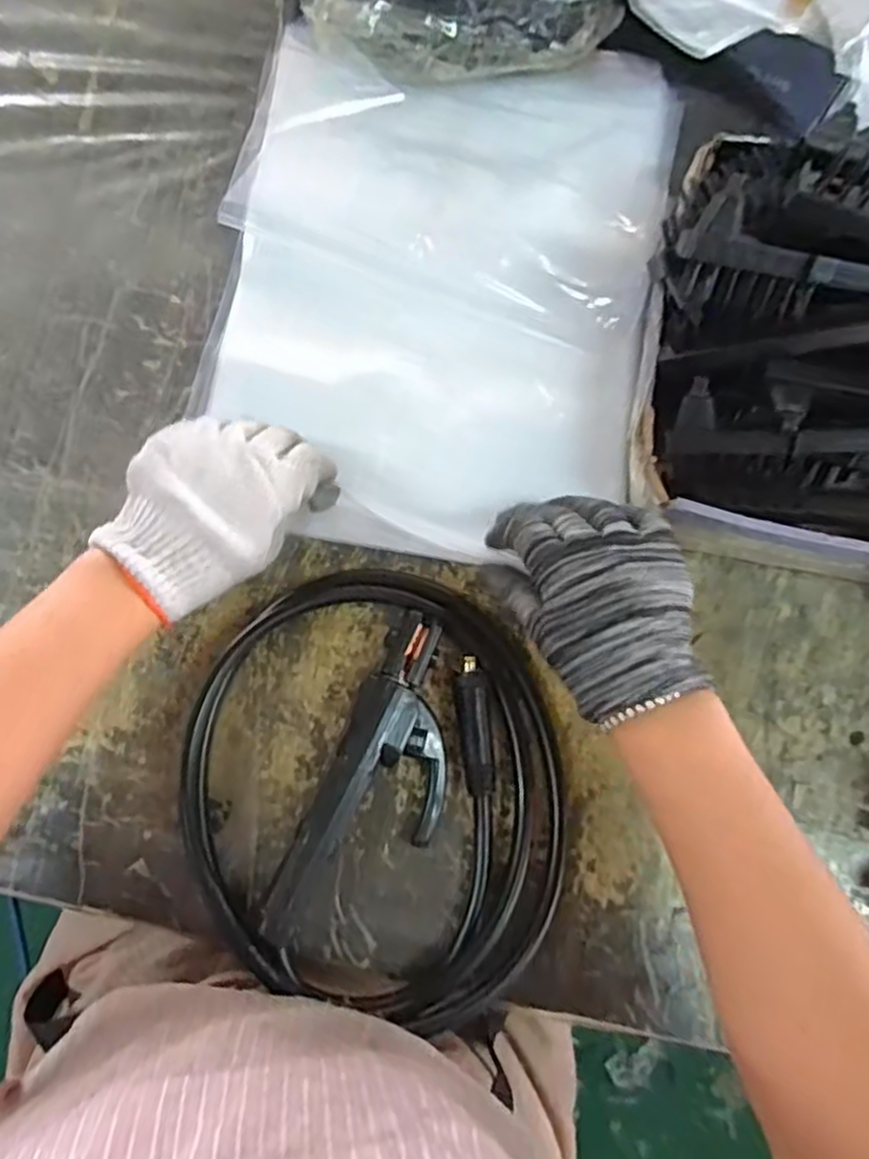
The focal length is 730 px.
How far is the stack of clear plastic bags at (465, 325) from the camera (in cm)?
47.4
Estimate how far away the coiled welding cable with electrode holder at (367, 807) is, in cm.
41.6
